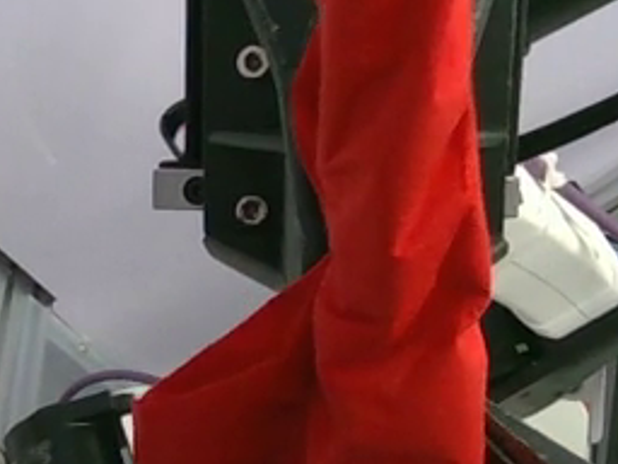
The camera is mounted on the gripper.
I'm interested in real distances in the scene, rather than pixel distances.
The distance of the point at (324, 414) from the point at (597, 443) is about 0.675 m.
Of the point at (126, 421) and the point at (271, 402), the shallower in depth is the point at (271, 402).
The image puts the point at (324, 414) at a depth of 0.112 m.
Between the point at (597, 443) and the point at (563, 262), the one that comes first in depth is the point at (563, 262).
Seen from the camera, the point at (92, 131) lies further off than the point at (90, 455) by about 0.256 m.
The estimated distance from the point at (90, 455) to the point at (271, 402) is 0.395 m.
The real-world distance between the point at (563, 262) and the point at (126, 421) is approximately 0.241 m.
